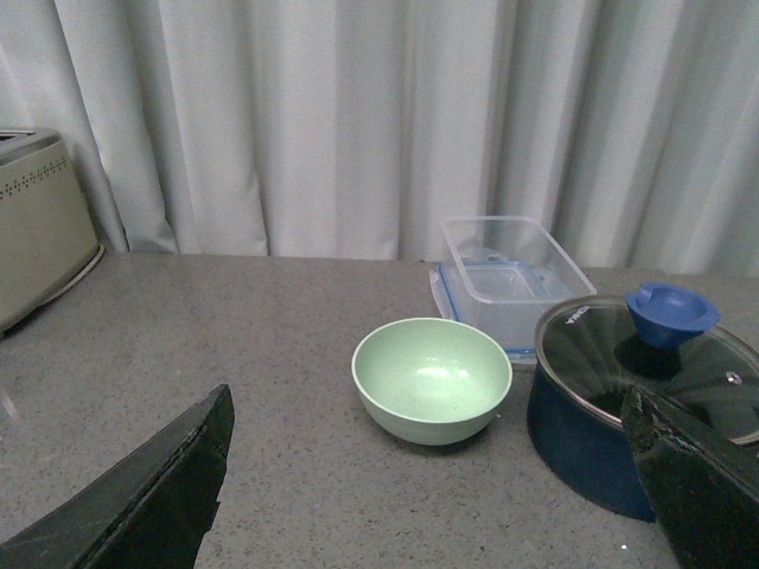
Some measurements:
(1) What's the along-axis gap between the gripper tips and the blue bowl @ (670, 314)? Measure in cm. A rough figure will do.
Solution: 20
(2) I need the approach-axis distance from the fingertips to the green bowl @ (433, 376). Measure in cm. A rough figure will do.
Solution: 28
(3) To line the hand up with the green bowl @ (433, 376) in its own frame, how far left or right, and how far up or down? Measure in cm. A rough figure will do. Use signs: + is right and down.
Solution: (4, 23)
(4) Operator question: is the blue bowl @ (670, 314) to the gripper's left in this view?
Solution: Nope
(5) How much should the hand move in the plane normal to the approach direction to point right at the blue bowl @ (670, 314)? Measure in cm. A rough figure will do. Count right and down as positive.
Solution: (20, 11)
